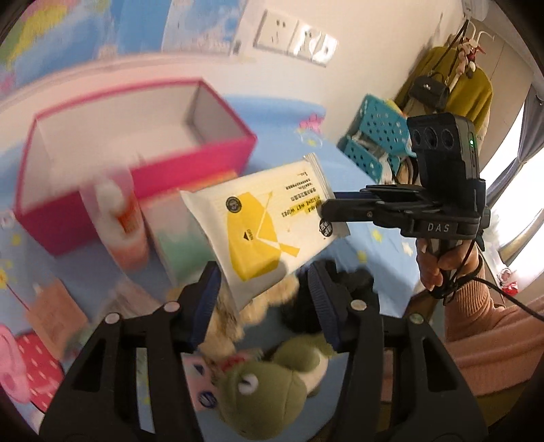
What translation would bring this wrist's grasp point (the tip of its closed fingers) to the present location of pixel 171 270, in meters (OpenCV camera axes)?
(-0.076, 0.012, 0.028)

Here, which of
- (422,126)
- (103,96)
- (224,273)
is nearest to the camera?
(224,273)

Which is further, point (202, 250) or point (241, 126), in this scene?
point (241, 126)

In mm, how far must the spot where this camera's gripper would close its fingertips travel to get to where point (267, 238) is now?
21

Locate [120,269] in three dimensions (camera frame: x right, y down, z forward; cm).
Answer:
(-15.3, 6.0, 18.1)

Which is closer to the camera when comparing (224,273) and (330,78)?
(224,273)

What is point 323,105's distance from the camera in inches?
22.83

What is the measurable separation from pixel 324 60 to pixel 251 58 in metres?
0.223

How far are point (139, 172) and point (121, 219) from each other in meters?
0.058

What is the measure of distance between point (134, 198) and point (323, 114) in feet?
1.966

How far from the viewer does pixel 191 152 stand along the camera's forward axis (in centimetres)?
18.8

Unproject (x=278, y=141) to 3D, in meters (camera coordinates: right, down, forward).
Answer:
(0.032, -0.155, 0.431)

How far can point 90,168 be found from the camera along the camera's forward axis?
222 millimetres

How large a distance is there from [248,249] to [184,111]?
0.997 ft

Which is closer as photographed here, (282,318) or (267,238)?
(267,238)

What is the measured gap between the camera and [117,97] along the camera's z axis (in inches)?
8.34

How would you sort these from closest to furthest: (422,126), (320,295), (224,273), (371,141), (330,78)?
(320,295) < (224,273) < (422,126) < (330,78) < (371,141)

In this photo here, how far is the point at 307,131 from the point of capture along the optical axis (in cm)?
51.8

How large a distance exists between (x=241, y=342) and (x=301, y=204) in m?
0.146

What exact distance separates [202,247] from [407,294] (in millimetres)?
345

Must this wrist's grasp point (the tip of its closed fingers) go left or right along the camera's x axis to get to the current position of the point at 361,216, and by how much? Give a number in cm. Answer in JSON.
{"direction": "right", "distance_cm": 7.7}

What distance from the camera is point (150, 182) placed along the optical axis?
7.08 inches

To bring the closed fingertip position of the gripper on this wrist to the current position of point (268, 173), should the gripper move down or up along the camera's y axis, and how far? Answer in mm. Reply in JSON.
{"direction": "up", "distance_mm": 65}

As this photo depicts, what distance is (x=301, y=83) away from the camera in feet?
1.507

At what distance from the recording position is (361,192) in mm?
190

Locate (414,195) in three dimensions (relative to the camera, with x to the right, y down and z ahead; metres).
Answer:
(0.150, -0.018, 0.168)

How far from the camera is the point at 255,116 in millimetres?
429
